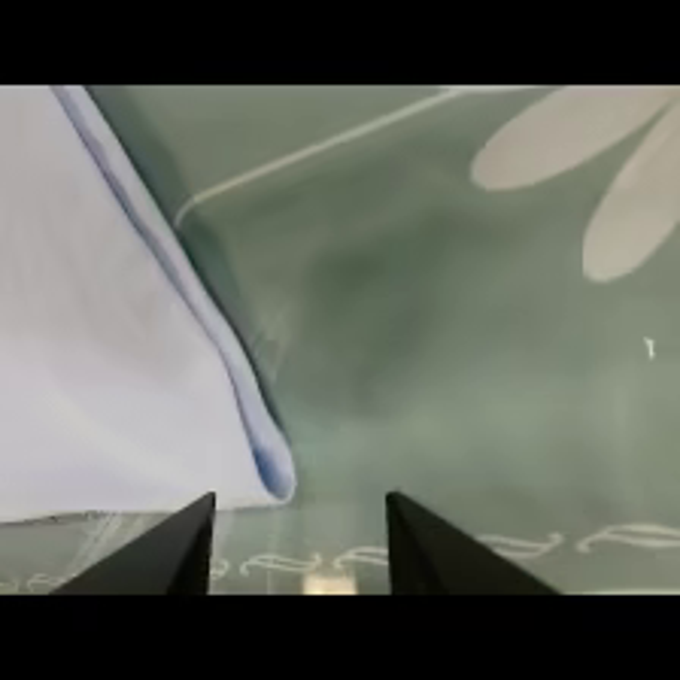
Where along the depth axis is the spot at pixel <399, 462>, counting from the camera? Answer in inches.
Around 7.9 inches.
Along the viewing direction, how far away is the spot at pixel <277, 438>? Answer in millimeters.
Looks like 208 millimeters.
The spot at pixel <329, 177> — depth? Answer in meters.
About 0.156 meters from the camera.
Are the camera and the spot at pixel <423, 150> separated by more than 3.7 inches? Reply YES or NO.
YES.
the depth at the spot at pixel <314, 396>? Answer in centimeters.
19.5 centimeters.
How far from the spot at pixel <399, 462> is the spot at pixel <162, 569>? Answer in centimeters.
Approximately 8.3 centimeters.
